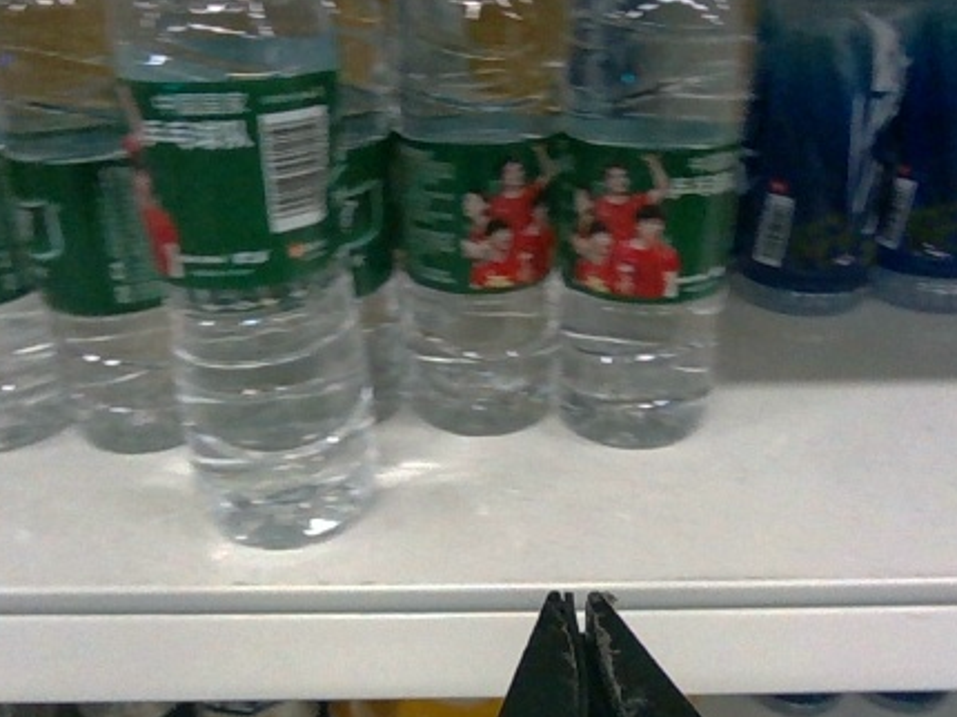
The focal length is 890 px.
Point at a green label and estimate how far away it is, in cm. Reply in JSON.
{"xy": [234, 150], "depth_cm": 22.5}
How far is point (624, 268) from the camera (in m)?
0.311
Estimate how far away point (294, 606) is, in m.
0.282
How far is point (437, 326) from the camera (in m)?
0.341
